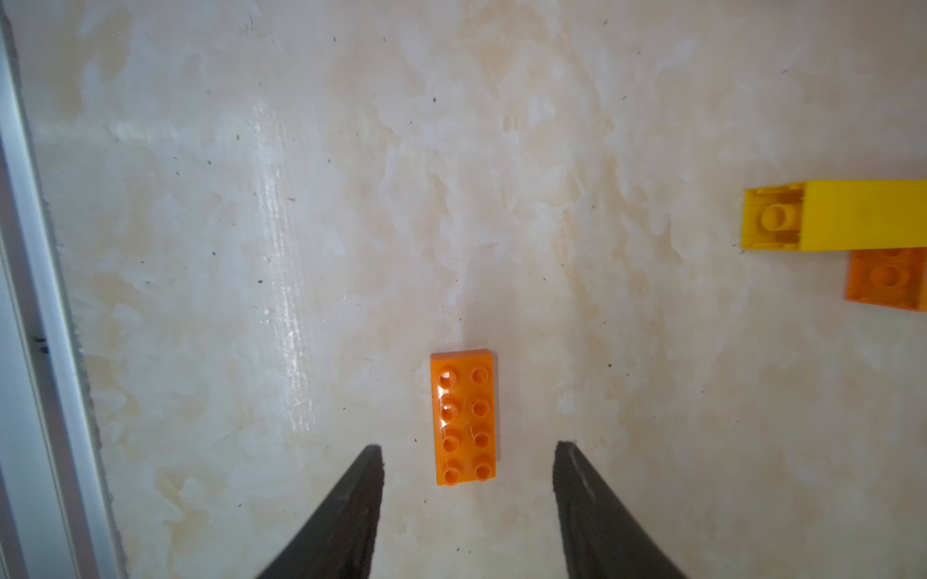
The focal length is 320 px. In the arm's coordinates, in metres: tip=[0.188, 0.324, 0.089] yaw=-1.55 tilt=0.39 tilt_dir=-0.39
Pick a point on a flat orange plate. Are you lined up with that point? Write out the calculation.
Flat orange plate: at (463, 416)
Spot straight below the gripper: (446, 375)
Gap right in the picture: about 0.009 m
Gap up in the picture: about -0.022 m
Picture right, in the arm's axes = (cos(yaw), sin(yaw)) = (cos(-1.55), sin(-1.55)) = (0.021, -1.000)
Picture up, in the arm's axes = (-sin(yaw), cos(yaw)) = (1.000, 0.021)
Move = gap right * picture right + gap up * picture up = 0.009 * (0.021, -1.000) + (-0.022) * (1.000, 0.021) = (-0.022, -0.009) m
Target = tip + move = (0.188, 0.324) + (-0.022, -0.009) = (0.166, 0.315) m
Distance to move = sqrt((-0.022)^2 + (-0.009)^2) = 0.024 m
Lined up (within 0.02 m)? 0.024 >= 0.02, so no
